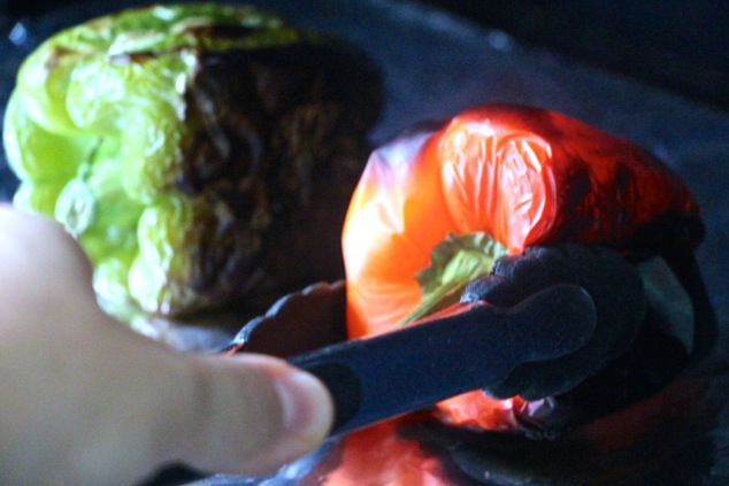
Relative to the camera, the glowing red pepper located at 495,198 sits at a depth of 14 inches.
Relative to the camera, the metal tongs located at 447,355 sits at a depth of 11 inches.
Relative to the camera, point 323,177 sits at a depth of 20 inches.
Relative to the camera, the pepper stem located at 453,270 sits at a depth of 15 inches.
